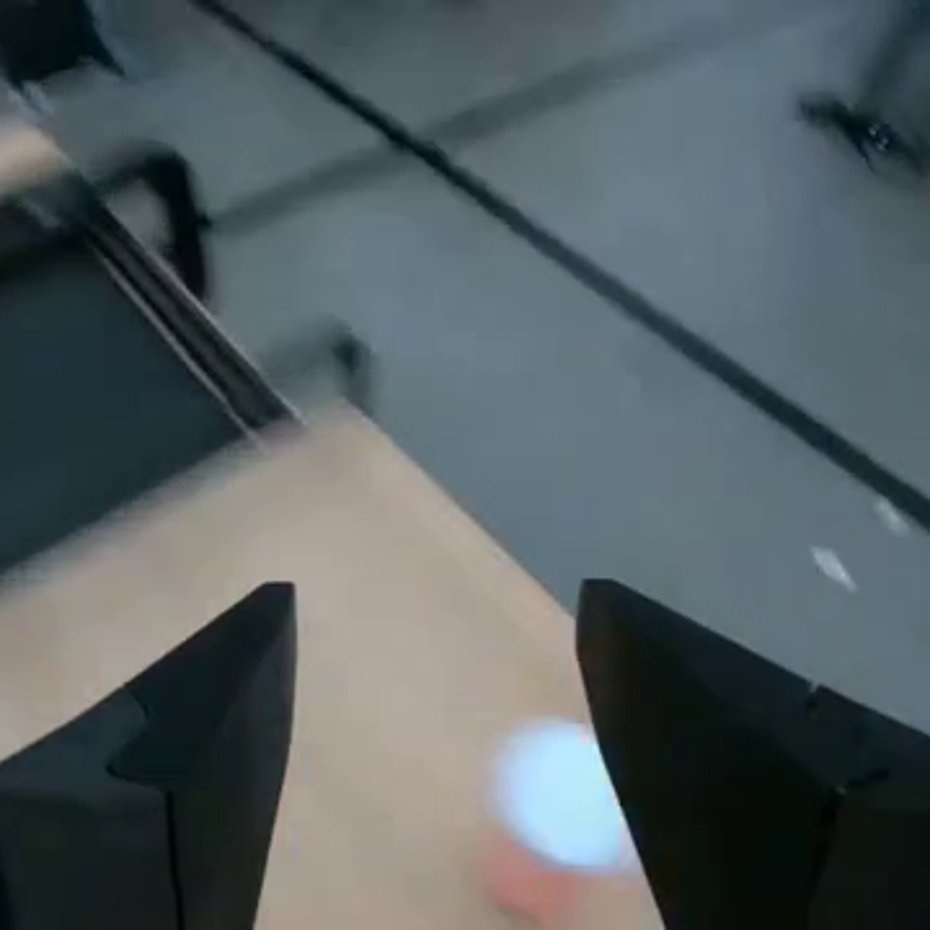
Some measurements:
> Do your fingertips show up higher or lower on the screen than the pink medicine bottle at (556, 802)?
The fingertips are higher in the picture.
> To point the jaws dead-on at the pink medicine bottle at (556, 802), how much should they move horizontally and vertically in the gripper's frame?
It's 2.7 centimeters to the right and 5.8 centimeters down in the gripper's frame.
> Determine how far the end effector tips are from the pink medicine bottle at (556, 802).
7.1 centimeters, roughly.
